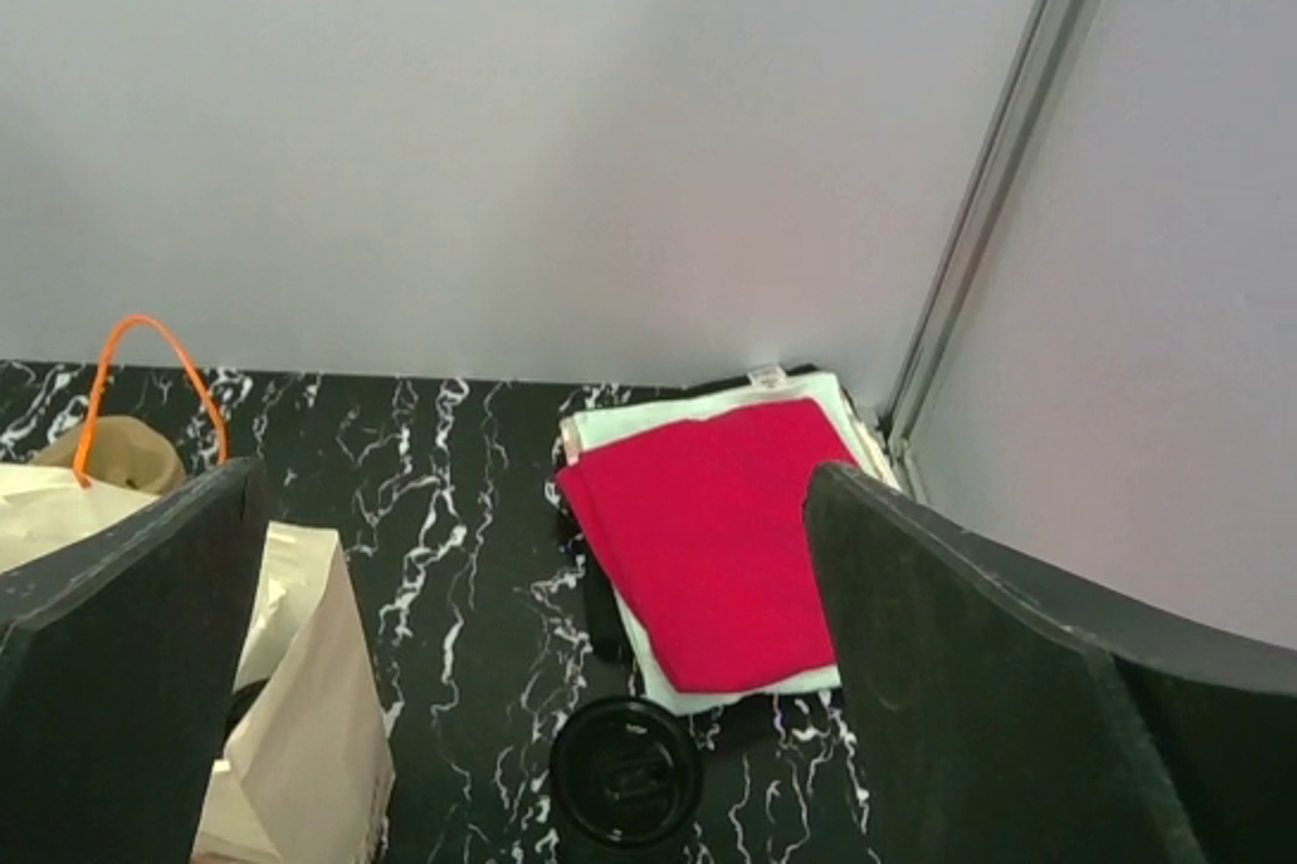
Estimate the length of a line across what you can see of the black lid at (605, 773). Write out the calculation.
True size ≈ 8.6 cm
Endpoints: (553, 773), (700, 773)
Apparent size = 700 − 553 = 147 px
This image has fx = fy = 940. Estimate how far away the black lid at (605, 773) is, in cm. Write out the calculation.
Distance = focal length × true size / apparent size = 940 × 8.6 / 147 = 55.0 cm
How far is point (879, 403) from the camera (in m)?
0.90
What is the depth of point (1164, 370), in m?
0.52
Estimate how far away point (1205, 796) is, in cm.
6.0
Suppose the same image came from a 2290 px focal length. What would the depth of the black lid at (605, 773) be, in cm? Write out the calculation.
Distance = focal length × true size / apparent size = 2290 × 8.6 / 147 = 134.0 cm
